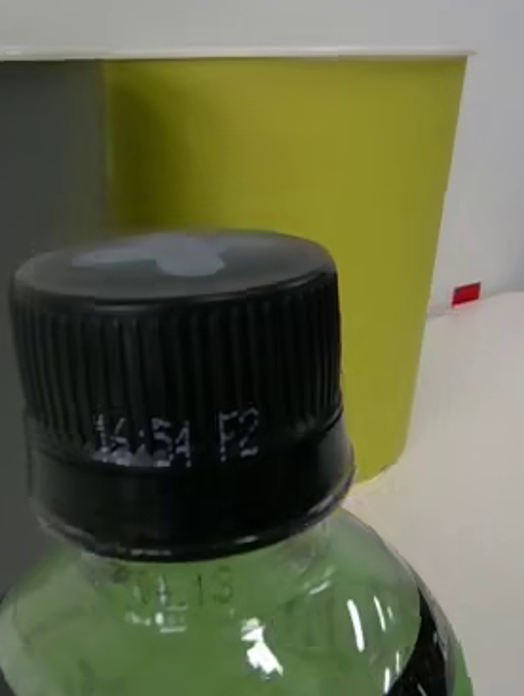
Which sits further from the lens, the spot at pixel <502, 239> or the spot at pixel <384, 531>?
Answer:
The spot at pixel <502, 239>
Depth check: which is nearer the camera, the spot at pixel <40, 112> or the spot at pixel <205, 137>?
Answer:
The spot at pixel <40, 112>
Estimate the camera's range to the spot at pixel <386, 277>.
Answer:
39.3 cm
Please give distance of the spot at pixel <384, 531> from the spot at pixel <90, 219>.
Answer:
21.3 cm
